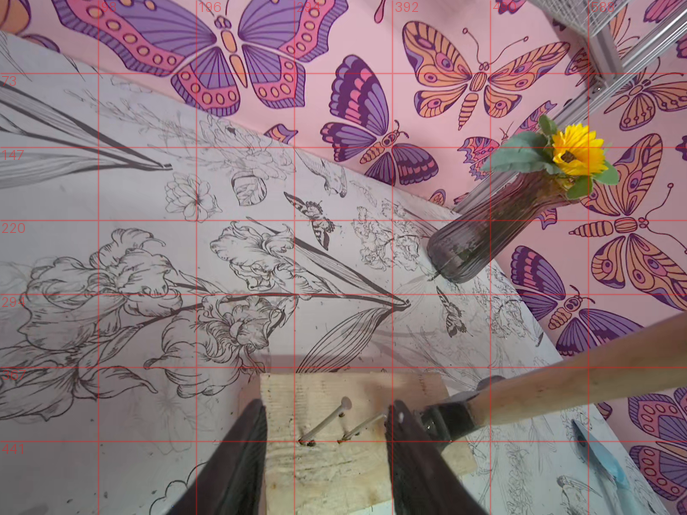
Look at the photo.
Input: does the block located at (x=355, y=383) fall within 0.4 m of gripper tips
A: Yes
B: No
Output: A
